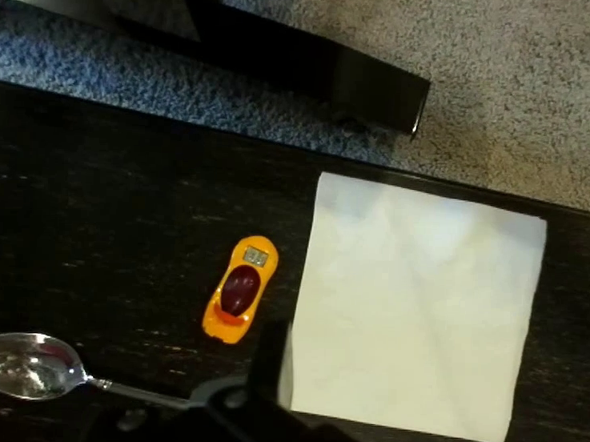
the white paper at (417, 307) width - 16.5 centimetres.
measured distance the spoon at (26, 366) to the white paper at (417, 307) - 26.0 centimetres.
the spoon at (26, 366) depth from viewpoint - 37.5 centimetres.
